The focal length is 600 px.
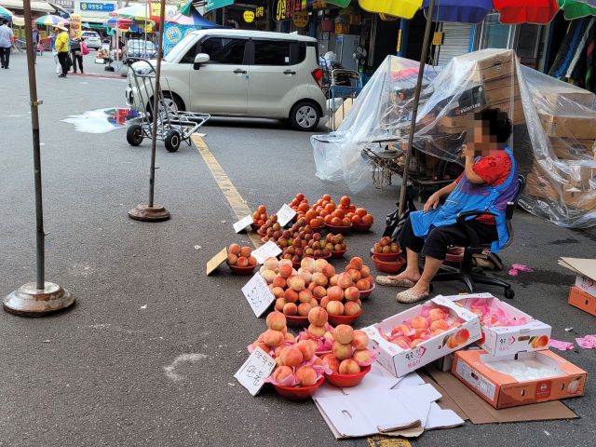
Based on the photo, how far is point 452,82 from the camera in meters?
7.02

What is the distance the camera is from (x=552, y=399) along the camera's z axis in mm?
3266

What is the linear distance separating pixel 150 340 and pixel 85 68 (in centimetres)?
3318

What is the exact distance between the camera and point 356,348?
3301 millimetres

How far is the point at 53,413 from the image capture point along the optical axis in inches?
113

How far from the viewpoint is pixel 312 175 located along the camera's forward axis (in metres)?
9.21

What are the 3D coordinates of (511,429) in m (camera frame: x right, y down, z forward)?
(1.08, 1.04, 3.00)

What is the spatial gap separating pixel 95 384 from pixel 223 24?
2776cm

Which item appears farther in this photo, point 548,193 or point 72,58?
point 72,58

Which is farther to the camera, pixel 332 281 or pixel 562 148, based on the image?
pixel 562 148

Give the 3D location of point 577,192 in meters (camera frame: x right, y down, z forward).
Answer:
(3.30, -0.37, 7.02)

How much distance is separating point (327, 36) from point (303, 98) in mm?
9239

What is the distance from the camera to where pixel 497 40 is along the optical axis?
12.5 meters

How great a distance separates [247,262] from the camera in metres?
4.82

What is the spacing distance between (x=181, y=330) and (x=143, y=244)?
1804 mm

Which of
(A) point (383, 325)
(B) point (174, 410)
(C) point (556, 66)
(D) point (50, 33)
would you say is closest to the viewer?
(B) point (174, 410)

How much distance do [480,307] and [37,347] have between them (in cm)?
278

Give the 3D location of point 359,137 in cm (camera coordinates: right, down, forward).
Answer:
(76, -106, 735)

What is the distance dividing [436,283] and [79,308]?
113 inches

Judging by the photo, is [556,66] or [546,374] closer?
[546,374]

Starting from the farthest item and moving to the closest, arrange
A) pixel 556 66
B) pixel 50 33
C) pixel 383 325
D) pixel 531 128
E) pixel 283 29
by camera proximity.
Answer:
pixel 50 33, pixel 283 29, pixel 556 66, pixel 531 128, pixel 383 325

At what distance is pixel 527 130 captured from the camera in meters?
7.02

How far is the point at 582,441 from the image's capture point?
2932 millimetres
